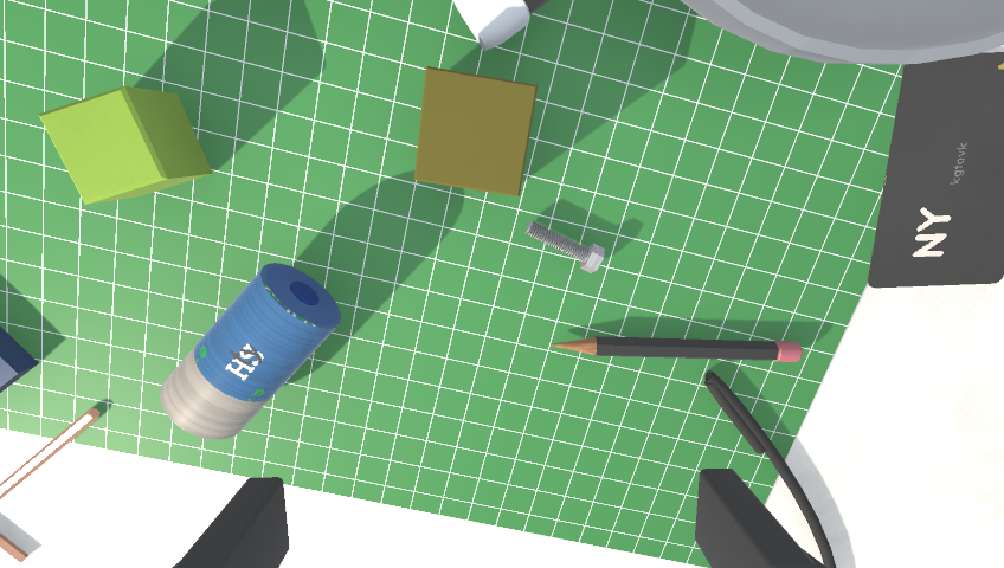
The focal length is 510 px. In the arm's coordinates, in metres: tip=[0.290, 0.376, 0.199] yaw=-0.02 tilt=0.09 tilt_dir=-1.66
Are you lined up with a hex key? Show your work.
Hex key: at (32, 465)
Spot straight below the gripper: (493, 333)
Offset right in the image ≈ -0.195 m
Offset up in the image ≈ -0.056 m
Image right, in the arm's axes = (cos(yaw), sin(yaw)) = (cos(-0.02), sin(-0.02)) = (1.000, -0.020)
Image up, in the arm's axes = (-sin(yaw), cos(yaw)) = (0.020, 1.000)
Move = offset right * image right + offset up * image up = -0.195 * (1.000, -0.020) + (-0.056) * (0.020, 1.000) = (-0.196, -0.052) m
New position = tip + move = (0.290, 0.376) + (-0.196, -0.052) = (0.094, 0.324) m
Length of the move = sqrt((-0.196)^2 + (-0.052)^2) = 0.203 m
Lined up (within 0.02 m)? 0.203 >= 0.02, so no
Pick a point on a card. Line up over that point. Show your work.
Card: at (944, 178)
Spot straight below the gripper: (493, 333)
Offset right in the image ≈ 0.171 m
Offset up in the image ≈ 0.061 m
Image right, in the arm's axes = (cos(yaw), sin(yaw)) = (cos(-0.02), sin(-0.02)) = (1.000, -0.020)
Image up, in the arm's axes = (-sin(yaw), cos(yaw)) = (0.020, 1.000)
Move = offset right * image right + offset up * image up = 0.171 * (1.000, -0.020) + 0.061 * (0.020, 1.000) = (0.172, 0.058) m
New position = tip + move = (0.290, 0.376) + (0.172, 0.058) = (0.462, 0.434) m
Length of the move = sqrt(0.172^2 + 0.058^2) = 0.182 m
Lined up already (within 0.02 m)? 0.182 >= 0.02, so no
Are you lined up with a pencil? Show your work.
Pencil: at (687, 348)
Spot straight below the gripper: (493, 333)
Offset right in the image ≈ 0.077 m
Offset up in the image ≈ -0.003 m
Image right, in the arm's axes = (cos(yaw), sin(yaw)) = (cos(-0.02), sin(-0.02)) = (1.000, -0.020)
Image up, in the arm's axes = (-sin(yaw), cos(yaw)) = (0.020, 1.000)
Move = offset right * image right + offset up * image up = 0.077 * (1.000, -0.020) + (-0.003) * (0.020, 1.000) = (0.077, -0.005) m
New position = tip + move = (0.290, 0.376) + (0.077, -0.005) = (0.367, 0.371) m
Length of the move = sqrt(0.077^2 + (-0.005)^2) = 0.077 m
Lined up (within 0.02 m)? 0.077 >= 0.02, so no
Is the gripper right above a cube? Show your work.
Cube: at (474, 131)
Spot straight below the gripper: (493, 333)
Offset right in the image ≈ -0.006 m
Offset up in the image ≈ 0.078 m
Image right, in the arm's axes = (cos(yaw), sin(yaw)) = (cos(-0.02), sin(-0.02)) = (1.000, -0.020)
Image up, in the arm's axes = (-sin(yaw), cos(yaw)) = (0.020, 1.000)
Move = offset right * image right + offset up * image up = -0.006 * (1.000, -0.020) + 0.078 * (0.020, 1.000) = (-0.004, 0.078) m
New position = tip + move = (0.290, 0.376) + (-0.004, 0.078) = (0.286, 0.454) m
Length of the move = sqrt((-0.004)^2 + 0.078^2) = 0.078 m
Lined up (within 0.02 m)? 0.078 >= 0.02, so no
